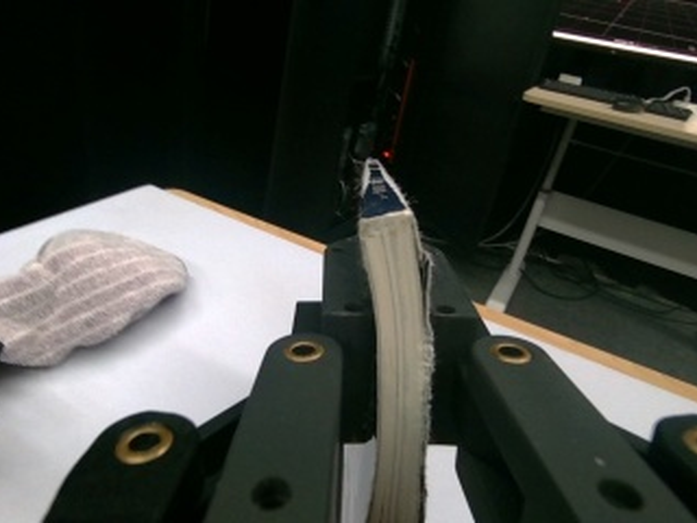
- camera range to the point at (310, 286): 19.2in
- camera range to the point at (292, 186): 60.2in
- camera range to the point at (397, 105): 76.4in
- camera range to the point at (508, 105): 58.2in
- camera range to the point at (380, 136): 79.4in
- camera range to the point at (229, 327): 16.2in
